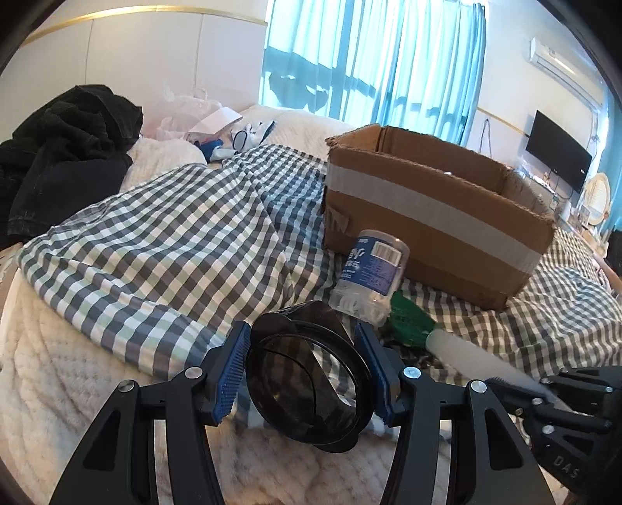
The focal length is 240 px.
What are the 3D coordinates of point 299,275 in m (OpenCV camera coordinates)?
(-0.003, 0.010, 0.260)

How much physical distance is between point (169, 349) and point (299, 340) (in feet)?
0.252

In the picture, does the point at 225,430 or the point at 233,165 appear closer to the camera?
the point at 225,430

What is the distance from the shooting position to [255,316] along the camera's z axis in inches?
8.68

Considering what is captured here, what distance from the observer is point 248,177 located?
1.203 ft

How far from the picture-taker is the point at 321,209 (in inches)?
11.82

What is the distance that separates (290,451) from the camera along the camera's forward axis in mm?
109

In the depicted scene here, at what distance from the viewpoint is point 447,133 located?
1.677 metres

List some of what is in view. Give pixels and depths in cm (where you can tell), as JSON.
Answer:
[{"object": "air conditioner", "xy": [564, 62]}, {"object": "dark television", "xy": [560, 152]}, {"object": "bed", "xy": [58, 369]}, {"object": "grey-and-white checked sheet", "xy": [175, 241], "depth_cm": 20.8}]

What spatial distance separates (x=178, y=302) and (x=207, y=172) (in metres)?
0.181

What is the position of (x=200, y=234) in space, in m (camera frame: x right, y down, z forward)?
(-0.104, -0.033, 0.229)

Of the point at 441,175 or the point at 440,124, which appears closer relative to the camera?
the point at 441,175

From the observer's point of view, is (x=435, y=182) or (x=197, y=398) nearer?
(x=197, y=398)

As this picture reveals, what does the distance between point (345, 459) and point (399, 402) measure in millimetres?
84

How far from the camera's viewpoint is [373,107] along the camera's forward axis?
6.128ft

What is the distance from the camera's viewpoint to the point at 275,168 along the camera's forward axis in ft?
1.448

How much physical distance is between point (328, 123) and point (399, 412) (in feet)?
2.501

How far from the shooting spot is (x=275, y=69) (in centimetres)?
88.0
